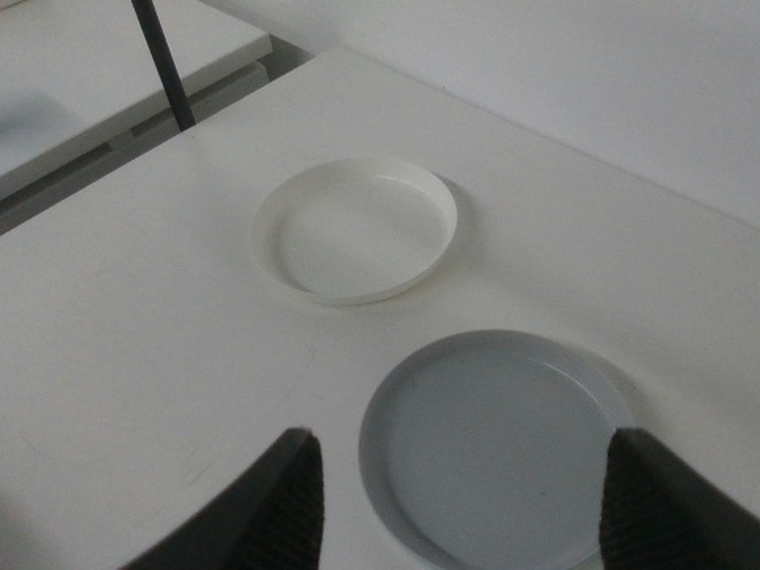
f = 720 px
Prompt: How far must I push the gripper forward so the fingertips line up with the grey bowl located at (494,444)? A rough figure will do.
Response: ~0.32 m

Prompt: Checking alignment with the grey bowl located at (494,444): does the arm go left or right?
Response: right

